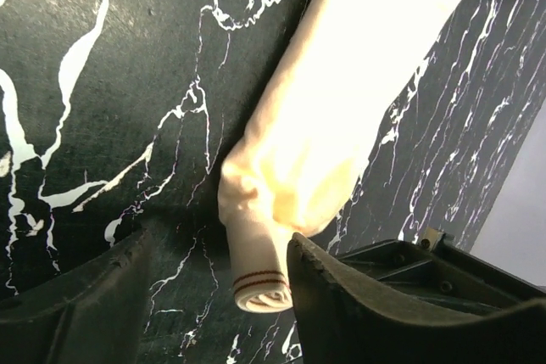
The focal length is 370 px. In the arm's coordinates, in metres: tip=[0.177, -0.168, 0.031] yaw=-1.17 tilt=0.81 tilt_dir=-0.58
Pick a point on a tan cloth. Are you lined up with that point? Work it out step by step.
Tan cloth: pixel (297, 162)
Spot straight below the gripper: (188, 220)
Offset right in the picture ≈ 0.050 m
Offset up in the picture ≈ 0.020 m
Picture right, in the arm's axes = (cos(yaw), sin(yaw)) = (cos(-1.17), sin(-1.17)) = (0.390, -0.921)
Picture up, in the arm's axes = (-sin(yaw), cos(yaw)) = (0.921, 0.390)
Move = offset right × picture right + offset up × picture up = 0.050 × (0.390, -0.921) + 0.020 × (0.921, 0.390) = (0.038, -0.038) m
Goal = tip + move = (0.177, -0.168) + (0.038, -0.038) = (0.215, -0.206) m
Distance to move = √(0.038² + (-0.038)²) = 0.054 m
Lined up (within 0.02 m)? 0.054 ≥ 0.02, so no
